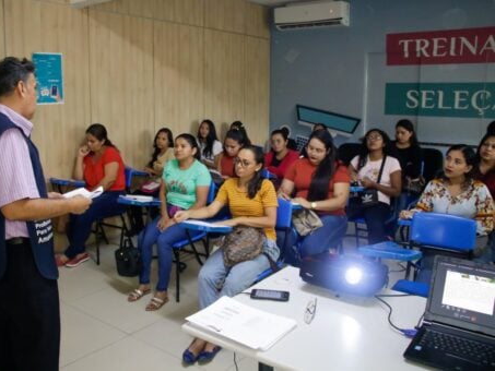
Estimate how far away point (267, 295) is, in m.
2.02
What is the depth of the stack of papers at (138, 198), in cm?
408.6
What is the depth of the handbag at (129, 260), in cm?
392.2
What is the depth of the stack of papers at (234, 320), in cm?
177.7
